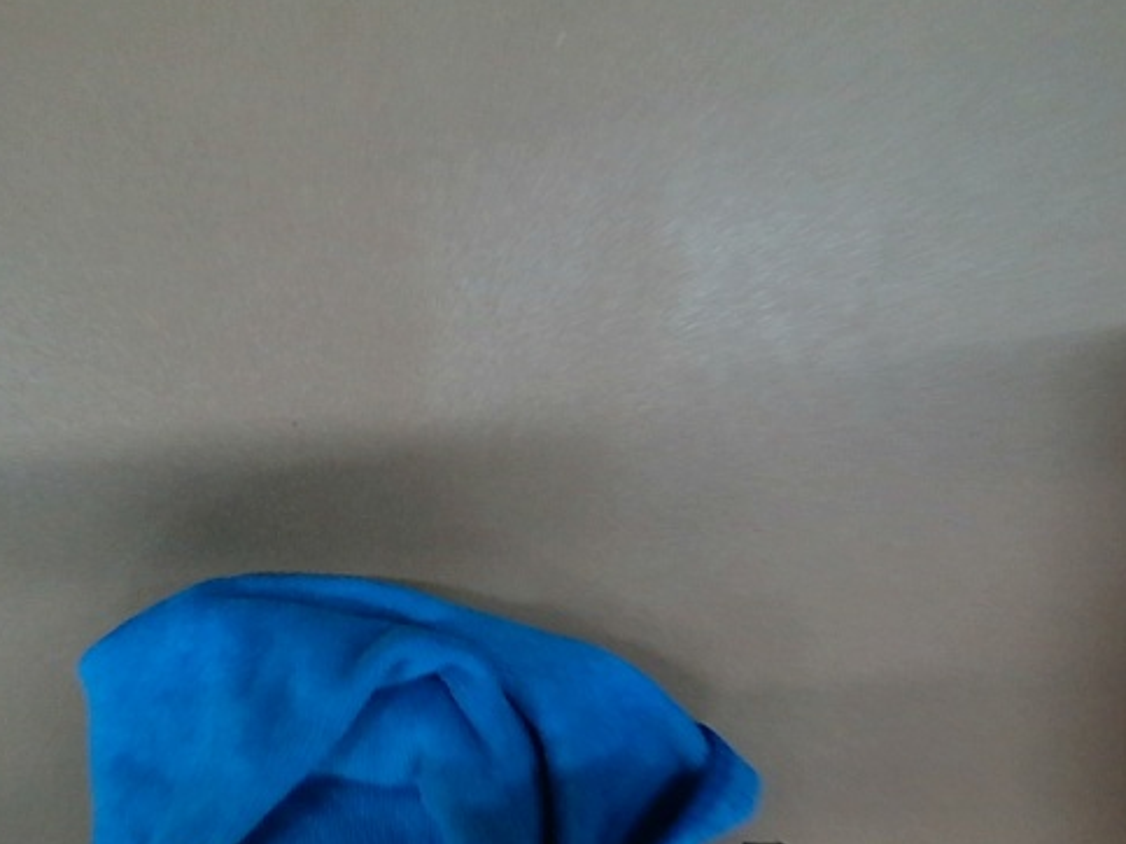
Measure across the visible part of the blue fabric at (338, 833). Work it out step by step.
Physical size ≈ 13.1 cm
Edge pixels: (94, 833), (716, 833)
Apparent size = 716 - 94 = 622 px
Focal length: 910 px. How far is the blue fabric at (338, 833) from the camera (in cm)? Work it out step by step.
Distance = focal length * physical size / apparent size = 910 * 13.1 / 622 = 19.2 cm
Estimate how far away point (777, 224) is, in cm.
19.1
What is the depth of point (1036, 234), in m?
0.191
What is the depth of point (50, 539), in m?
0.203
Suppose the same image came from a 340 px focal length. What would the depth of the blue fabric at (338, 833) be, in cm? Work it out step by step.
Distance = focal length * physical size / apparent size = 340 * 13.1 / 622 = 7.2 cm
